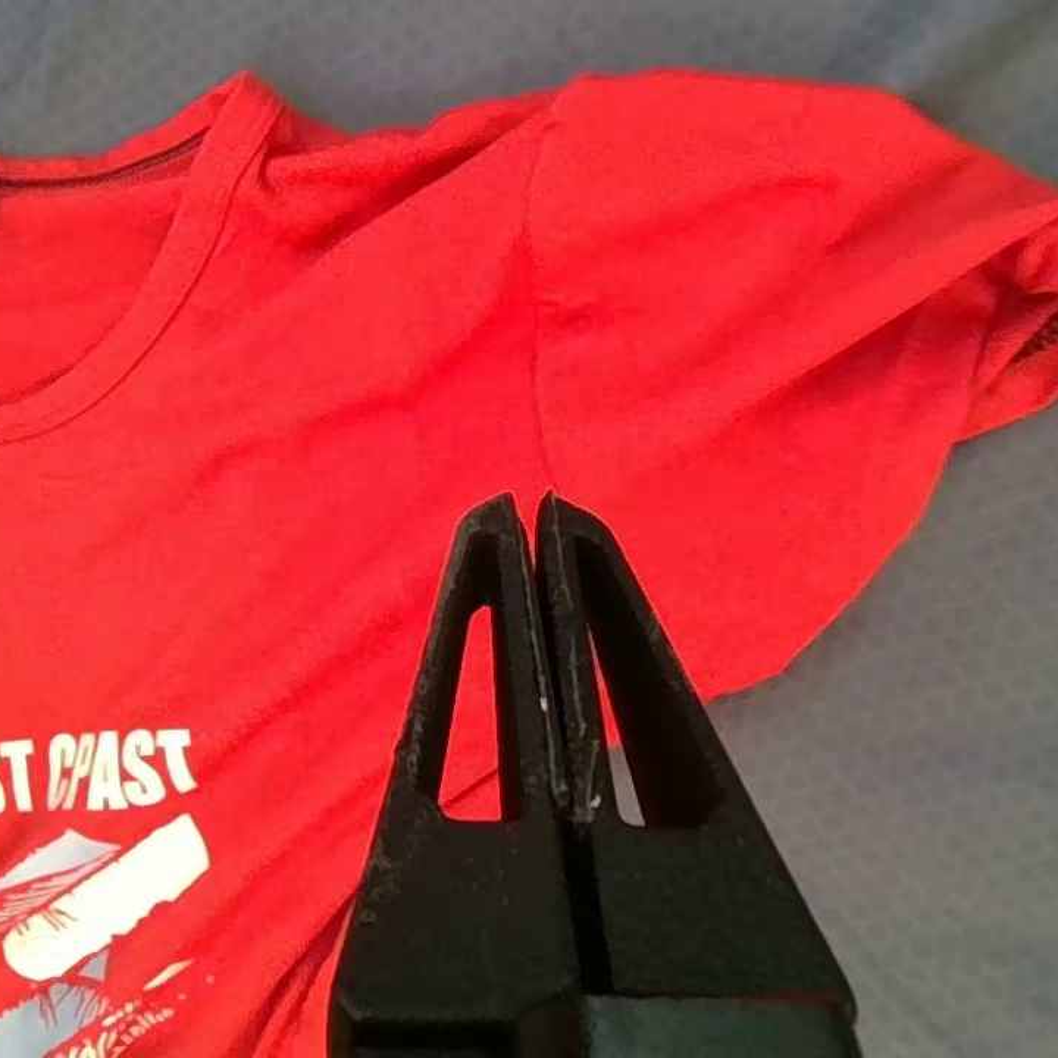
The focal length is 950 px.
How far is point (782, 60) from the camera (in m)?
0.252
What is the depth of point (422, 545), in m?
0.291
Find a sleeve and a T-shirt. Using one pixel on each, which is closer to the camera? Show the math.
Sleeve: pixel (832, 296), depth ≈ 24.9 cm
T-shirt: pixel (15, 475), depth ≈ 32.8 cm
Depths: 24.9 < 32.8
Answer: sleeve
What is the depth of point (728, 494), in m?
0.262
